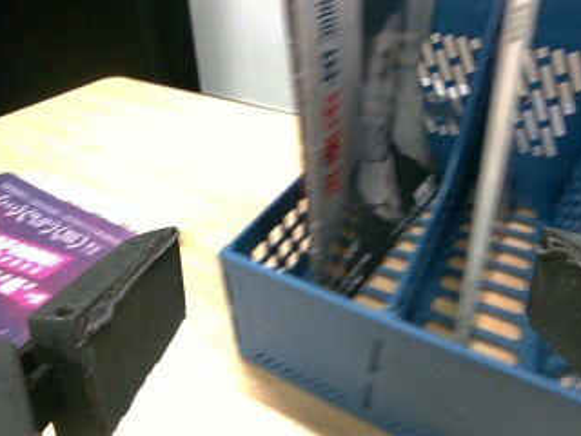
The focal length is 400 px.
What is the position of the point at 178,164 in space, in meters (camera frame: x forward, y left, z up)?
(0.431, 0.118, 0.057)

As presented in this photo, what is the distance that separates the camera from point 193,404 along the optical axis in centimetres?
22.4

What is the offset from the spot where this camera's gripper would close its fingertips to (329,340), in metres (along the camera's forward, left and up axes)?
(0.071, -0.001, -0.049)

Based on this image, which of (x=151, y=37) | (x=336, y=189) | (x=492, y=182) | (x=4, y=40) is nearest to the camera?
(x=492, y=182)

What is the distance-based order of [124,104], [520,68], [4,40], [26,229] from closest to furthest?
[520,68] → [26,229] → [124,104] → [4,40]

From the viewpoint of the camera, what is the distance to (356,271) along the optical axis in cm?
27.2

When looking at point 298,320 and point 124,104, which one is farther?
point 124,104

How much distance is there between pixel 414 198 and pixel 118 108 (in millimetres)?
426

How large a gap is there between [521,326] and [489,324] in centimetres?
2.2

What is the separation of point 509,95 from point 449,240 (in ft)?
0.615

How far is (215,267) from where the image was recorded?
12.11 inches

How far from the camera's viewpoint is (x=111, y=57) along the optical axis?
163.6 centimetres

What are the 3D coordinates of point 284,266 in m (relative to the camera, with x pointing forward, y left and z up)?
(0.252, 0.003, -0.031)

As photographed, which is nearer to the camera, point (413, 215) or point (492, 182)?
point (492, 182)

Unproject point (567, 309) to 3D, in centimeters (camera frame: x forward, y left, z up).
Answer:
(7.5, -5.6, -1.9)

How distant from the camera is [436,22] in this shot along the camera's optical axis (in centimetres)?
30.9

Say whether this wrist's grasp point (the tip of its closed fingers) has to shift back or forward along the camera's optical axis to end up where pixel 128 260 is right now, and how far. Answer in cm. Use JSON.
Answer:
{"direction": "back", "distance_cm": 3.3}

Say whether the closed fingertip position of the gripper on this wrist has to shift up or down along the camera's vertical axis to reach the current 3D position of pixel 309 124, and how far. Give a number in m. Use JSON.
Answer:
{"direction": "up", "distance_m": 0.049}

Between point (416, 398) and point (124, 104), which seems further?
point (124, 104)

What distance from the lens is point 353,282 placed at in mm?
268

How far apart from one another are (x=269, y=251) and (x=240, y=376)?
0.251 feet

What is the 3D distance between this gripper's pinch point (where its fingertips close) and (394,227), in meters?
0.211

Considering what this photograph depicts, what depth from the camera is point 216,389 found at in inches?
9.07

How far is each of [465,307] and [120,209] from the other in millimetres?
303

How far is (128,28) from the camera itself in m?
1.504

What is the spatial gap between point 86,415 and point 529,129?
361mm

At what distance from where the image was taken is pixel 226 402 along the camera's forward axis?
22.4 centimetres
